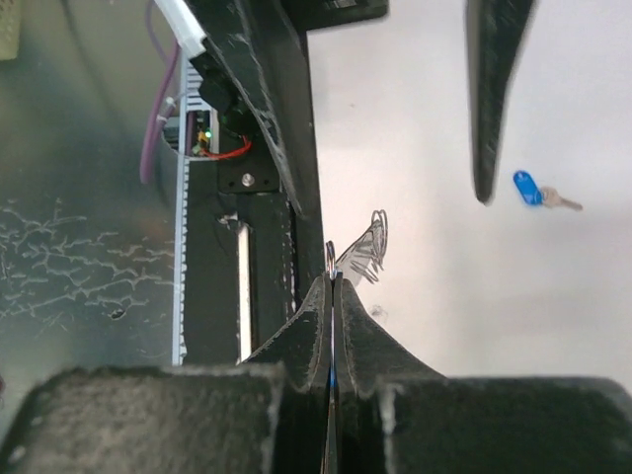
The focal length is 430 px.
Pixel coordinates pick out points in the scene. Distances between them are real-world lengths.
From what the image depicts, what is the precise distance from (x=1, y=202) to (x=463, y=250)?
0.527 metres

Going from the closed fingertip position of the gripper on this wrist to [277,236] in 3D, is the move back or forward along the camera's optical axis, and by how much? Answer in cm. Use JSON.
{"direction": "forward", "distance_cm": 33.5}

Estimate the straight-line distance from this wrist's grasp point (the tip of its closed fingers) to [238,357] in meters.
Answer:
0.321

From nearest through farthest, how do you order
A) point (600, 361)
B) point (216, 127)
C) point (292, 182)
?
point (292, 182)
point (600, 361)
point (216, 127)

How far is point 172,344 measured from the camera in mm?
444

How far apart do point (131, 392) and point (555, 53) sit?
693mm

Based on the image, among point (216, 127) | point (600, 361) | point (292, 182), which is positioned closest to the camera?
point (292, 182)

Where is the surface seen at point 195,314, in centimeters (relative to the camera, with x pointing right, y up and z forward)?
(-12.6, -8.1, 45.4)

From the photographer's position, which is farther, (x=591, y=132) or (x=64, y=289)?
(x=591, y=132)

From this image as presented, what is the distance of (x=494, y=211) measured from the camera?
49.5 cm

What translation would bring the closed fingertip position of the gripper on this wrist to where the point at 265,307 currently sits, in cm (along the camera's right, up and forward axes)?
(-6.0, -5.8, 30.9)

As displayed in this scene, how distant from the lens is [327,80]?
55.6 cm

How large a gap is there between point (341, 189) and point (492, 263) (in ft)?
0.637

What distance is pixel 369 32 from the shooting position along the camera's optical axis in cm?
58.1

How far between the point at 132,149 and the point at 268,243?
7.98 inches

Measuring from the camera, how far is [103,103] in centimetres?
54.0

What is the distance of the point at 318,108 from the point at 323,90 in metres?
0.028

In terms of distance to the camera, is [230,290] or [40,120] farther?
[40,120]

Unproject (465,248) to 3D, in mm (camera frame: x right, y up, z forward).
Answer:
(172, -13, 481)

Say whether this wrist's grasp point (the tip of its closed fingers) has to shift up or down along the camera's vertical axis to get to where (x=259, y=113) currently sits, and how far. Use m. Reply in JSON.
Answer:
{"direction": "up", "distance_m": 0.058}

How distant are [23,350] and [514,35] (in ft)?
1.675

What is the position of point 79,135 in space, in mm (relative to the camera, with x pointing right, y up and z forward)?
(-284, 122, 524)

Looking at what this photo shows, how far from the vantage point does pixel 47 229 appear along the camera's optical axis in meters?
0.484

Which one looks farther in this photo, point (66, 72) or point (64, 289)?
point (66, 72)

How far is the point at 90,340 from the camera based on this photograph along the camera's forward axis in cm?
44.5

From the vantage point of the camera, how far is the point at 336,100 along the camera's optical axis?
0.547 meters

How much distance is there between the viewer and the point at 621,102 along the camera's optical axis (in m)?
0.545
